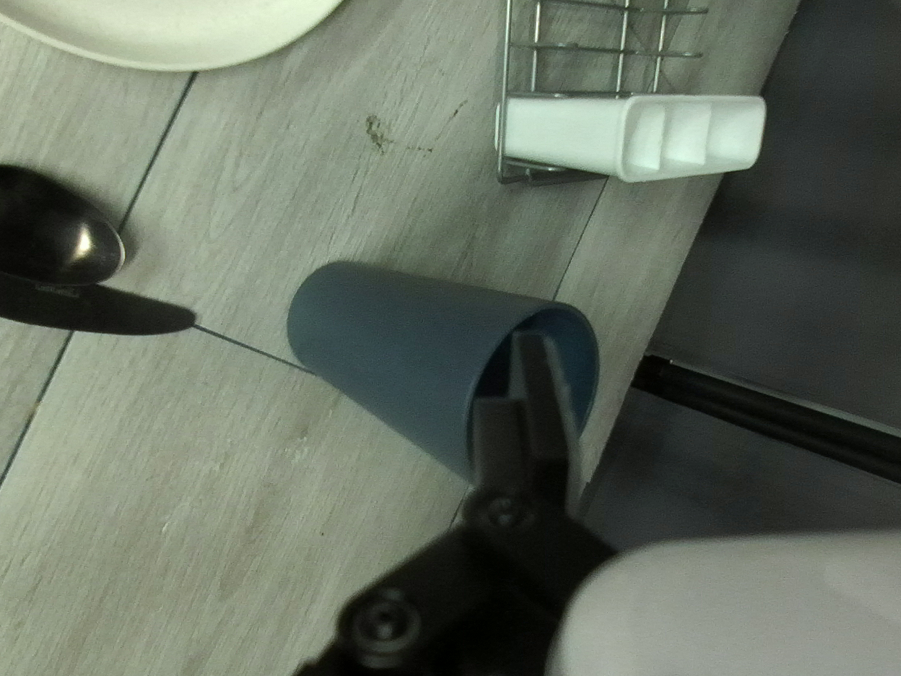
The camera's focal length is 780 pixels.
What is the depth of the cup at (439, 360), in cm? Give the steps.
True size ≈ 7.4 cm
Edges: (422, 448), (455, 283)
Size in pixels = √((455 - 422)² + (448 - 283)²) = 168 px
Depth = focal length × true size / size in pixels = 780 × 7.4 / 168 = 34.4 cm
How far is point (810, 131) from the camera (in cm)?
70.9
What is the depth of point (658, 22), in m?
0.56
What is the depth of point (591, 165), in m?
0.42
